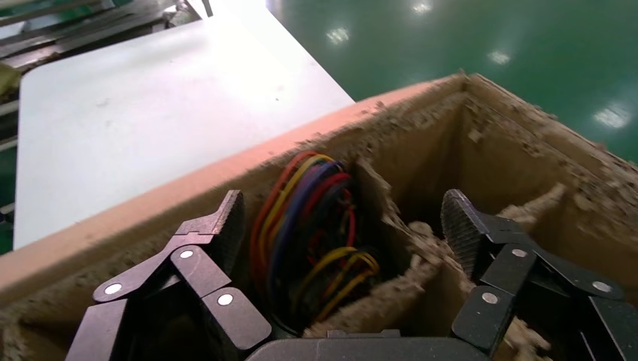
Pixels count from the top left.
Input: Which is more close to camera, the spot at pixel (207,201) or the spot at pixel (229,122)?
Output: The spot at pixel (207,201)
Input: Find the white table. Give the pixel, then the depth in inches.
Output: (150,113), 24.7 inches
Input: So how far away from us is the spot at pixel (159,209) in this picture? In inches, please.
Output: 6.9 inches
